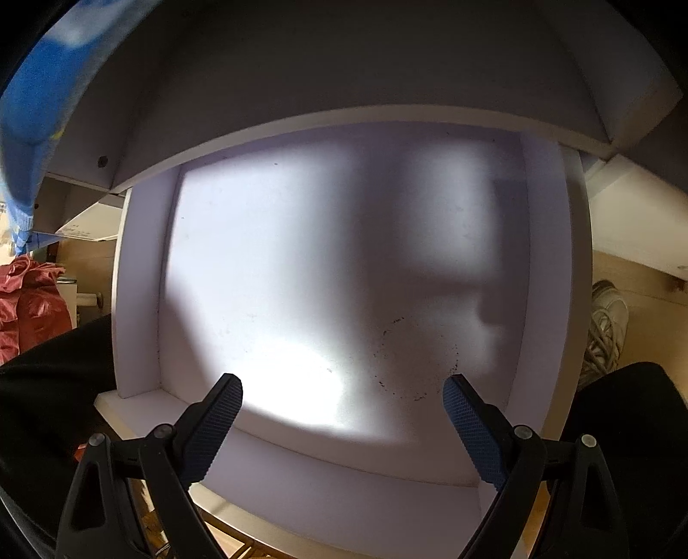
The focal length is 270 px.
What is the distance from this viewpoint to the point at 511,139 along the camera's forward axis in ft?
0.518

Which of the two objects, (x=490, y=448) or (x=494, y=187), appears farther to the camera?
(x=494, y=187)

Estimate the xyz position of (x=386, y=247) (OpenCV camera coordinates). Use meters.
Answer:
(0.034, -0.038, 0.196)

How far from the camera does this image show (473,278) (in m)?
0.176

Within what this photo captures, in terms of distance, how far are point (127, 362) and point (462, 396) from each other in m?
0.354

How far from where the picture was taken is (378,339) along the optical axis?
0.199 metres

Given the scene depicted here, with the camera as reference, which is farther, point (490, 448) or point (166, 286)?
point (166, 286)

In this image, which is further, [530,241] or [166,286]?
[166,286]

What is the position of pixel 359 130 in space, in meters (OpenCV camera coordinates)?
(0.016, -0.151, 0.204)

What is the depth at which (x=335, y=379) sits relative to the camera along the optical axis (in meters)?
0.210

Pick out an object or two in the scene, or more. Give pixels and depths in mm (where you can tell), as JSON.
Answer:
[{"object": "wooden floor", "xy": [637, 275]}, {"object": "bare white drawer", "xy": [142, 301], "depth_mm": 263}, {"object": "drawer floor", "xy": [413, 361], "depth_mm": 191}]

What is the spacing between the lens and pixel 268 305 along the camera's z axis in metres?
0.231

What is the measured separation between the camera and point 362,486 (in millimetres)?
186

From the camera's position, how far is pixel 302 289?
219mm

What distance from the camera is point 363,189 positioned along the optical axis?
0.202m

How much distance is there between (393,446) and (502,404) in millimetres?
96

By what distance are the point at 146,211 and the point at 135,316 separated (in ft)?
0.423

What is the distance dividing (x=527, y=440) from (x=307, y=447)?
20.7 cm
